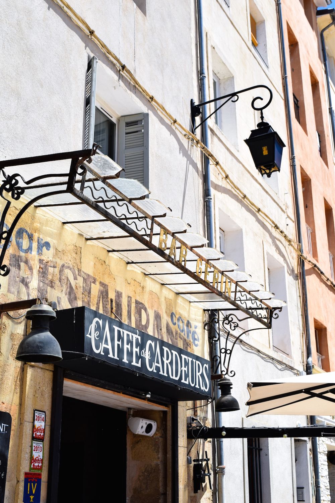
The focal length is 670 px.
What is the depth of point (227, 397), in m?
7.367
